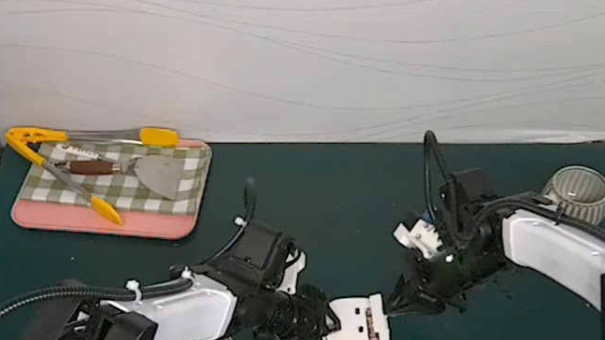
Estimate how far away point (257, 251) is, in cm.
80.3
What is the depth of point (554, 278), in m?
0.695
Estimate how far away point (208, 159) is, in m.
1.204
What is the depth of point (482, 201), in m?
0.840
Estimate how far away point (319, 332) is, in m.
0.867
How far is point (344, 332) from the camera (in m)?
0.948
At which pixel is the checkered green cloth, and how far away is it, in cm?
(193, 197), 114.4 cm
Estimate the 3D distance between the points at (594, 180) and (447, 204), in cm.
38.8
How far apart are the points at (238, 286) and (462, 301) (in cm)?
33.7
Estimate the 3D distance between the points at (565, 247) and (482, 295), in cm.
20.0
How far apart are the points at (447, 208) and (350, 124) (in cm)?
41.9
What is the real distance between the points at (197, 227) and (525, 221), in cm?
56.2
